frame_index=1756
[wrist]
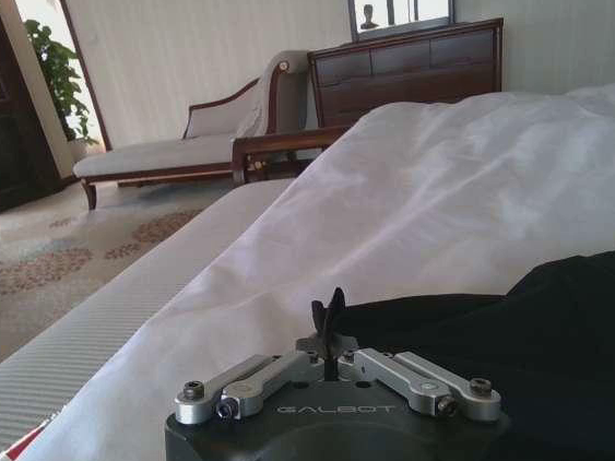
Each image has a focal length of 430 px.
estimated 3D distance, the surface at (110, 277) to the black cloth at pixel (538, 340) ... 2.1 m.
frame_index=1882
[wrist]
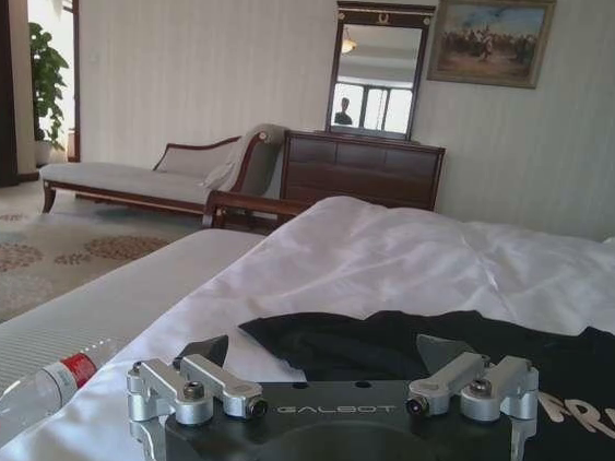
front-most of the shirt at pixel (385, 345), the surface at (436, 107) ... The shirt at pixel (385, 345).
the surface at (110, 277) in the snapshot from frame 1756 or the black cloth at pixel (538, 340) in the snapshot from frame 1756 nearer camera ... The black cloth at pixel (538, 340) in the snapshot from frame 1756.
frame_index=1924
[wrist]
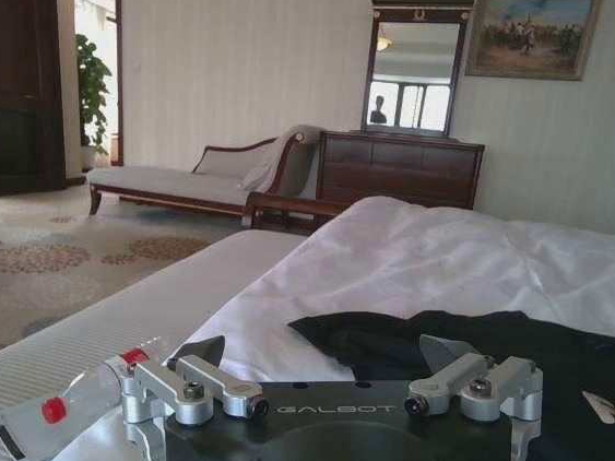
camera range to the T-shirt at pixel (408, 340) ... 0.5 m.
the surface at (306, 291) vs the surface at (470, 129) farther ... The surface at (470, 129).
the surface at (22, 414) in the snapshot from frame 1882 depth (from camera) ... 0.5 m.
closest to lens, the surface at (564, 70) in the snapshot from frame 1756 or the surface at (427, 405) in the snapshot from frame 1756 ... The surface at (427, 405) in the snapshot from frame 1756.
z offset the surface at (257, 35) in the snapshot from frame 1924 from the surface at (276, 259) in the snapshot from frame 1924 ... 2.3 m.
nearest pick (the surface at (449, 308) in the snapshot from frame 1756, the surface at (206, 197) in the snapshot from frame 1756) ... The surface at (449, 308) in the snapshot from frame 1756.
